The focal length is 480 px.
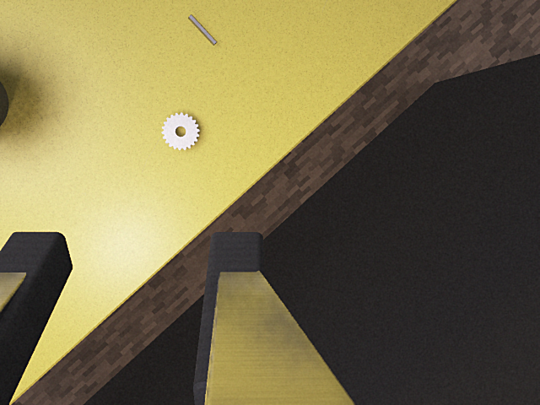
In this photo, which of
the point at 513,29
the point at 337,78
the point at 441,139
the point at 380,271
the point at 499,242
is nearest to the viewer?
the point at 337,78

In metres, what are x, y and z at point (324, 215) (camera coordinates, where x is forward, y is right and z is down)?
(1.131, 0.129, 0.031)

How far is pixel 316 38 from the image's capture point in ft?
1.48

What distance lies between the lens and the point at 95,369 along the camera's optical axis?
132.1 centimetres

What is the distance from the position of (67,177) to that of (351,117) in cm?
104.2

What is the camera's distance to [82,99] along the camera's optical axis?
42.3 centimetres

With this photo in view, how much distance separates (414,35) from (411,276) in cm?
32.2

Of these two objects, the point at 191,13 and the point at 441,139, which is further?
the point at 441,139

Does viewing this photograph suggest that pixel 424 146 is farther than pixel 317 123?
Yes

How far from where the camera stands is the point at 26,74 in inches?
16.27

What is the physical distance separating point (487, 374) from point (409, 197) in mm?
465

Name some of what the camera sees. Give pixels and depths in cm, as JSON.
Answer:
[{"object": "gear", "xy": [177, 123], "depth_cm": 42.7}]

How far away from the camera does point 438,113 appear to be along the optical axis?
113.2cm

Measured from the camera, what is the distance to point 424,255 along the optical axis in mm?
664

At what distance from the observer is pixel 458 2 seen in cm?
137.3

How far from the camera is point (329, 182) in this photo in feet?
4.39

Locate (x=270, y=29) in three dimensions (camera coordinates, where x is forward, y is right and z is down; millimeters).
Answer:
(442, 0, -161)

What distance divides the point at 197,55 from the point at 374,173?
75.2 centimetres
